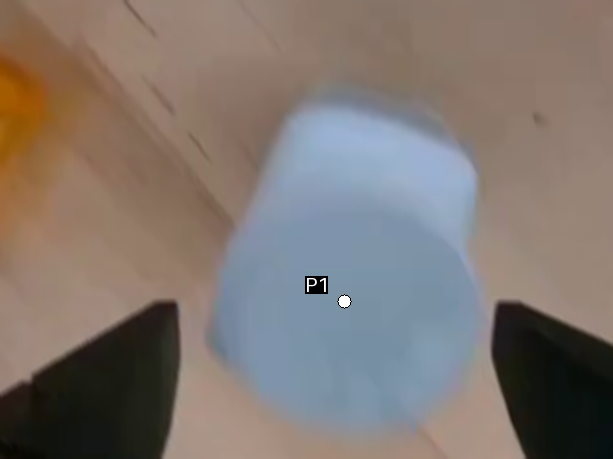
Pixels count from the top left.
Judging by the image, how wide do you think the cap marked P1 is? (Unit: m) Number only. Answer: 0.040
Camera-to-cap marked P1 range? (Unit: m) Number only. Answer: 0.093
